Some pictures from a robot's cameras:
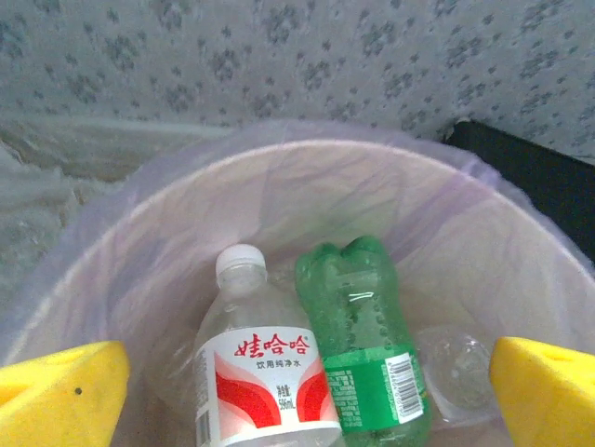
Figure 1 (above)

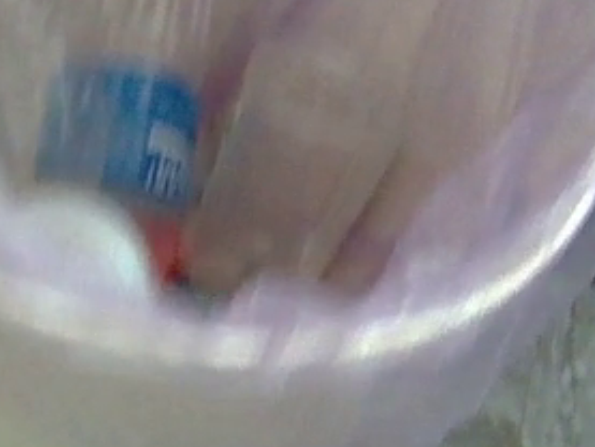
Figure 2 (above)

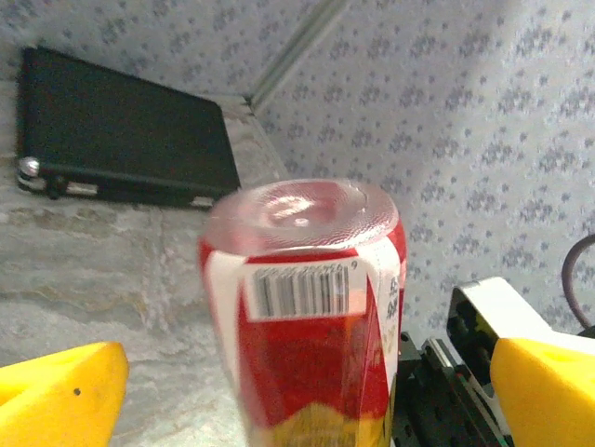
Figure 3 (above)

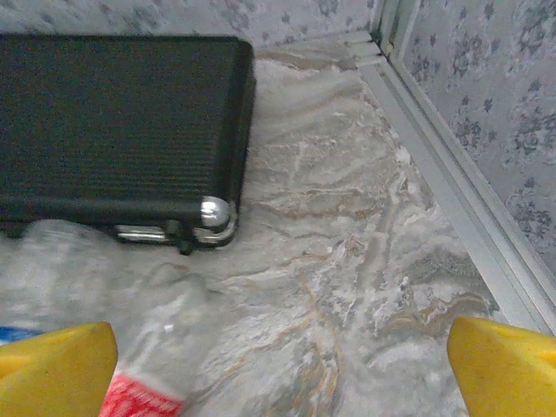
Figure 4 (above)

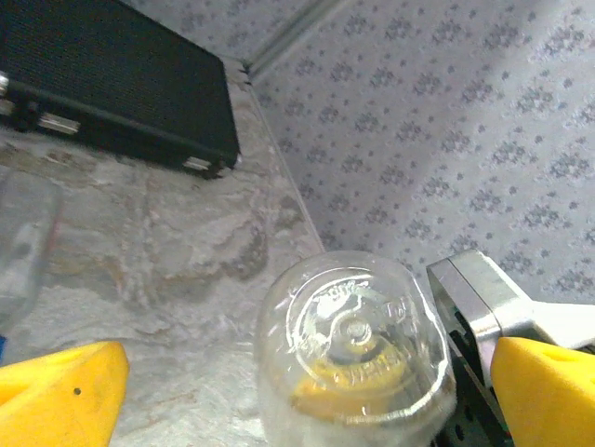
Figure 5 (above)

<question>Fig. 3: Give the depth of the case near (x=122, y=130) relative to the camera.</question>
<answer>approx. 50.6 cm</answer>
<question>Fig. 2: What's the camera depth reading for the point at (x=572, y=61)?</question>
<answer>approx. 25.5 cm</answer>
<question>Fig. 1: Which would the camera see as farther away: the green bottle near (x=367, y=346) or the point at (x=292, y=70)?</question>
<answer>the point at (x=292, y=70)</answer>
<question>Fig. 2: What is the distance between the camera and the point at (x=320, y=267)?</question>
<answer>approx. 36.3 cm</answer>
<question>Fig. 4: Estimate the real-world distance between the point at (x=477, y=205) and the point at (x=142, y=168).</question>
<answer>approx. 29.2 cm</answer>
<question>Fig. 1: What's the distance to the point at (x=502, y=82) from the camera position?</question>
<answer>approx. 50.5 cm</answer>
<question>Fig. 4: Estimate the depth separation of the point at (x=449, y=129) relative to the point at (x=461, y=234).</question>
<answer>approx. 11.0 cm</answer>
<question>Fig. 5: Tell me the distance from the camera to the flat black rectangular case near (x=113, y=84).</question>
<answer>approx. 41.2 cm</answer>
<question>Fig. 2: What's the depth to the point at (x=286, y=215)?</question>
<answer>approx. 34.0 cm</answer>
